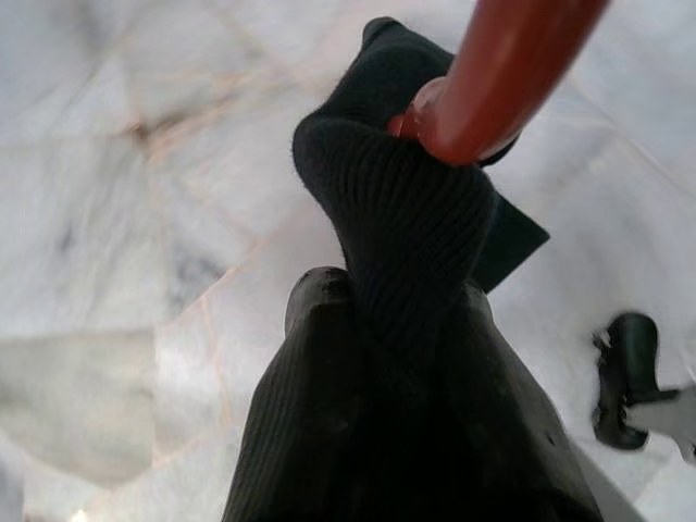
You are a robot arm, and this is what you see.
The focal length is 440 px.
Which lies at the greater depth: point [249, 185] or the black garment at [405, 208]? point [249, 185]
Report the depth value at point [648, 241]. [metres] 0.615 m
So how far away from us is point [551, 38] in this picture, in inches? 2.3 in
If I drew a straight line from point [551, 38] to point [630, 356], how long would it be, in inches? 25.5 in
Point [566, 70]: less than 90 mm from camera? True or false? true
